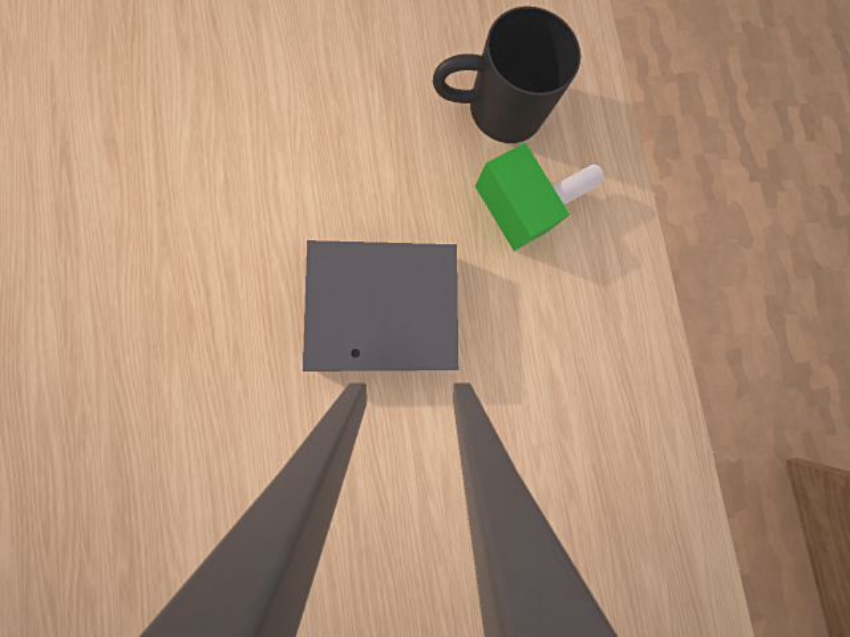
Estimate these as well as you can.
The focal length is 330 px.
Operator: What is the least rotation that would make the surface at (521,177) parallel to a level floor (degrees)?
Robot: 0°
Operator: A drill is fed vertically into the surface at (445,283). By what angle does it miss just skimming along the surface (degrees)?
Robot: 90°
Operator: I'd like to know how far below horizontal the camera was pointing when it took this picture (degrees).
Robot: 82°
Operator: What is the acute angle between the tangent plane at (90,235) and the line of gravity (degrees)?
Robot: 90°
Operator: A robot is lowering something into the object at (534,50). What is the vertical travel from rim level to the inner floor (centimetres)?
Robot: 5.4 cm
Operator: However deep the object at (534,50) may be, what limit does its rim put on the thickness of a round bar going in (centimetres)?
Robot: 6.7 cm
